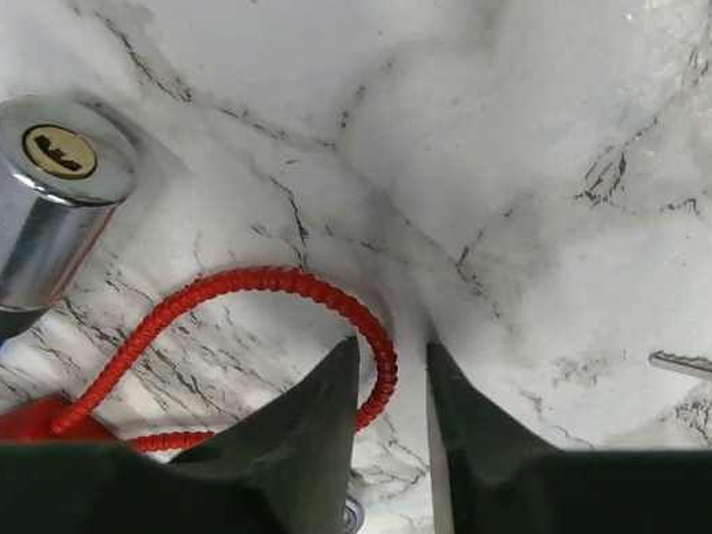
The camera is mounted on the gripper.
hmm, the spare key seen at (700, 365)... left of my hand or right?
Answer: right
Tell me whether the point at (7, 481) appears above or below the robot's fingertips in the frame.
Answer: below
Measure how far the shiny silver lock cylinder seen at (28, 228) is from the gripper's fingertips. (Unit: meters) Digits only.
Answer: 0.088
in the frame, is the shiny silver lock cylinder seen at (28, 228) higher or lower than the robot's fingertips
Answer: higher
